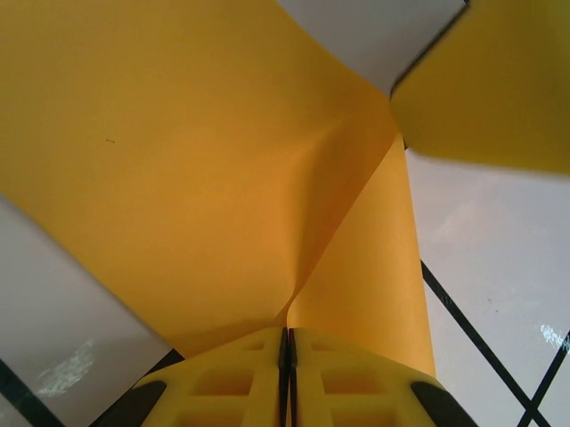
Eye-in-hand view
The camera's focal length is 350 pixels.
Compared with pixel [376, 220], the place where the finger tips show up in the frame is lower.
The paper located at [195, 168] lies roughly 53 millimetres from the fingertips.
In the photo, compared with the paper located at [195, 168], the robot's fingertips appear lower.
